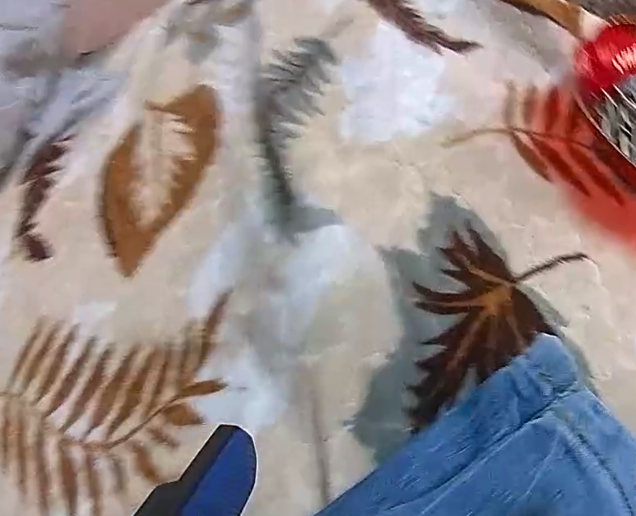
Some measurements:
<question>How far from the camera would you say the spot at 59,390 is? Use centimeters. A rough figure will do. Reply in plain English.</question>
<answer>From the lens, the spot at 59,390 is about 25 centimetres away.</answer>
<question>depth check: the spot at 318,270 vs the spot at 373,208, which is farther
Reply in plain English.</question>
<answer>Between the spot at 318,270 and the spot at 373,208, the object deeper in the scene is the spot at 373,208.</answer>
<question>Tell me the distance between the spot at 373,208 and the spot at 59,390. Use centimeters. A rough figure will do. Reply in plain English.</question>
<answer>Taking depth into account, the spot at 373,208 and the spot at 59,390 are 20 centimetres apart.</answer>
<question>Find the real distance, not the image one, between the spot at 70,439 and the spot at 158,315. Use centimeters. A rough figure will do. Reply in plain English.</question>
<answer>Straight-line distance, the spot at 70,439 to the spot at 158,315: 8 centimetres.</answer>
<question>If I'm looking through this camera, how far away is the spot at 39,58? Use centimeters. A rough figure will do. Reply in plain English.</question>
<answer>The estimated depth of the spot at 39,58 from the camera is 39 centimetres.</answer>
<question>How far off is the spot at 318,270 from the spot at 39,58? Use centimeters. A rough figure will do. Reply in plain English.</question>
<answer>The distance of the spot at 39,58 from the spot at 318,270 is about 37 centimetres.</answer>
